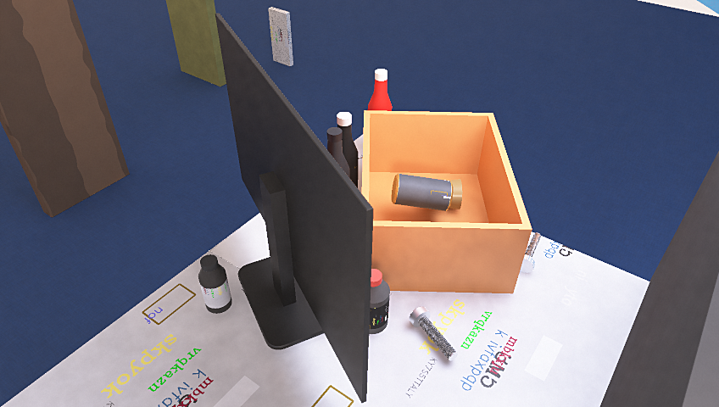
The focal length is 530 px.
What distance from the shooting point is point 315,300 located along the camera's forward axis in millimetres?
863

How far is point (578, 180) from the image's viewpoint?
8.706ft

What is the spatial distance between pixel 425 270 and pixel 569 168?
78.39 inches

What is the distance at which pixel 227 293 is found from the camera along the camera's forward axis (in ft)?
3.246

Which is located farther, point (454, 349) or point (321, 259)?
point (454, 349)

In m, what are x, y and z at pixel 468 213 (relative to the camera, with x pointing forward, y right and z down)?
(1.223, 0.249, 0.022)

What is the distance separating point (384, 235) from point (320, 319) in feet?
0.618

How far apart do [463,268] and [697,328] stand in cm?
64.3

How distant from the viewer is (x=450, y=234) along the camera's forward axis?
94.6 centimetres

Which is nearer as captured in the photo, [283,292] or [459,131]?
[283,292]

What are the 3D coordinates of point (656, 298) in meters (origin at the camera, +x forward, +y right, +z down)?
(0.755, 0.420, 0.135)

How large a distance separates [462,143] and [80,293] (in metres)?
1.610

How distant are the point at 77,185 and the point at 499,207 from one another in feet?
6.761

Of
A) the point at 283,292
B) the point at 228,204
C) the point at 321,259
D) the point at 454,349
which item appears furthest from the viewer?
the point at 228,204

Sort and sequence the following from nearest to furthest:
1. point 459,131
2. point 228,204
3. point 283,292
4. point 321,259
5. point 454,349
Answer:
point 321,259, point 454,349, point 283,292, point 459,131, point 228,204

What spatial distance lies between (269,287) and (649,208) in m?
2.118

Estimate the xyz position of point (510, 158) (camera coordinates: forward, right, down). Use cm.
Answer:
(279.4, 79.1, -23.7)

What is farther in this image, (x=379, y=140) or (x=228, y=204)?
(x=228, y=204)

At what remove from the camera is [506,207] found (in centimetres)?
105.4

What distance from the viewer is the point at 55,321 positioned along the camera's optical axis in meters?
1.957

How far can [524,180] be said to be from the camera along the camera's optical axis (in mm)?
2649

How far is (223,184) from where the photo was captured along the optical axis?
8.518ft

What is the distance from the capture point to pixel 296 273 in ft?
3.092
